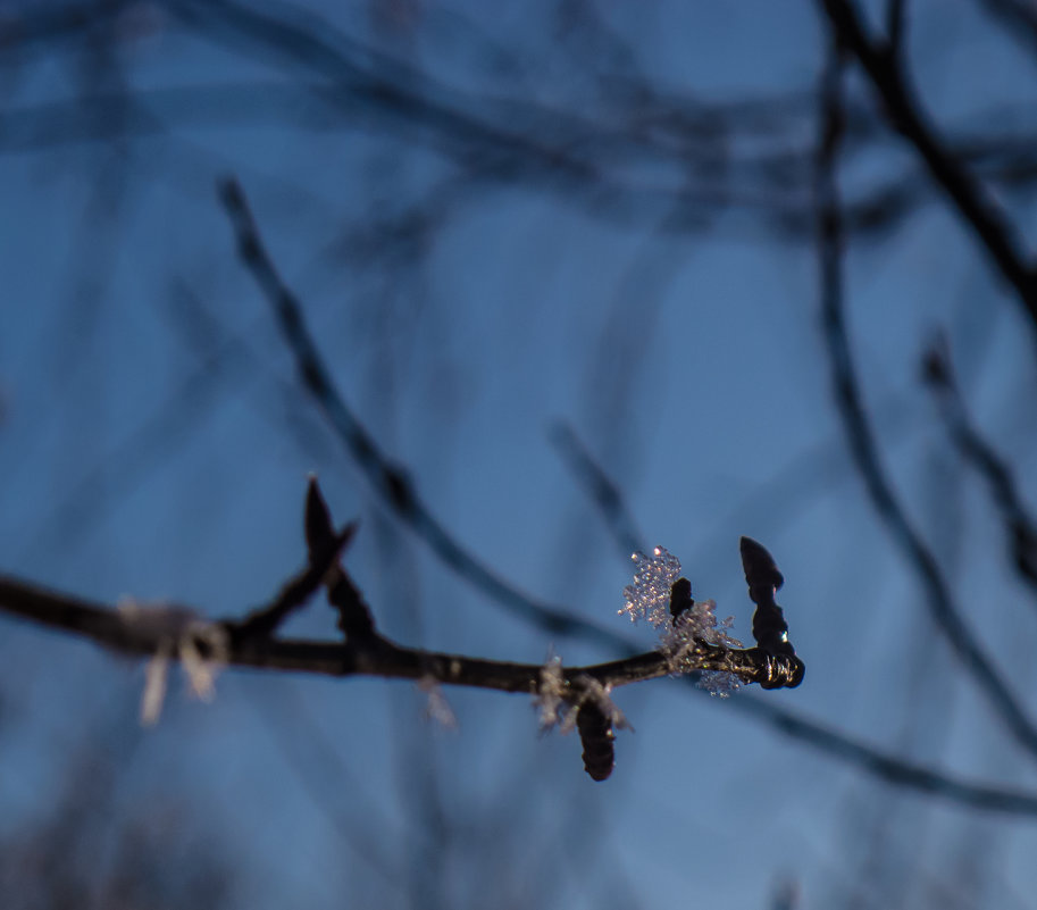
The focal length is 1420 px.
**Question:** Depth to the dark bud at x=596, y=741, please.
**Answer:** 4.9 inches.

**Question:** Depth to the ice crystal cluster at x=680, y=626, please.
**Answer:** 5.1 inches.

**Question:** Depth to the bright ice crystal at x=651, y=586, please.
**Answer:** 6.0 inches.

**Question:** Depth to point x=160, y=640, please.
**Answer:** 4.4 inches.

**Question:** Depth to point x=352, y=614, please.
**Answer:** 5.0 inches.

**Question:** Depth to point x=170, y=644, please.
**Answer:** 4.4 inches.

